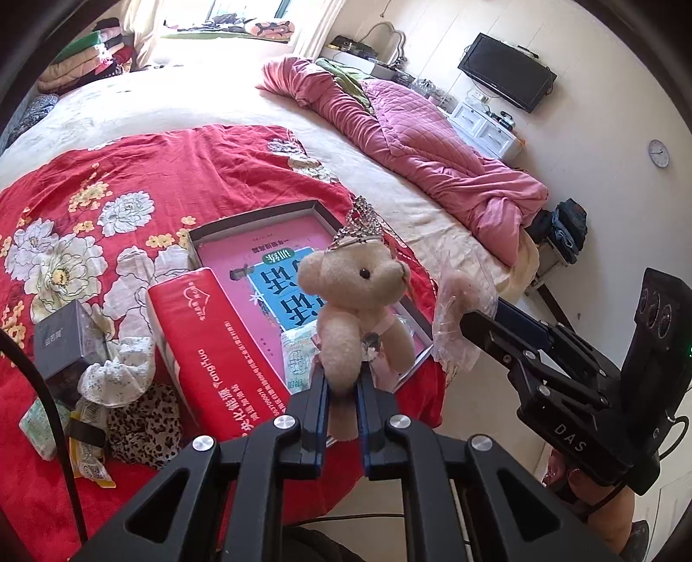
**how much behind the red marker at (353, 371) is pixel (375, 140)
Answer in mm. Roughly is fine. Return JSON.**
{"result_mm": null}

**how far away is pixel (443, 216) from the camera in this shot
Answer in mm. Roughly is fine. Return JSON.**
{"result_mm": 654}

**What's nearer the camera in this picture, pixel (232, 339) or pixel (215, 101)? Return JSON.**
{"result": "pixel (232, 339)"}

